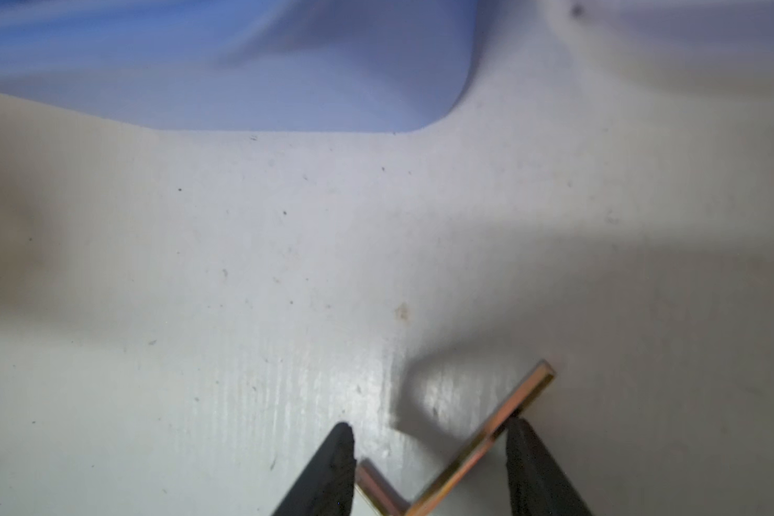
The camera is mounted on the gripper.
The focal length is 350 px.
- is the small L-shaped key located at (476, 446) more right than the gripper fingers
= Yes.
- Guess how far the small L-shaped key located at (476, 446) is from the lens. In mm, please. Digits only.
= 101
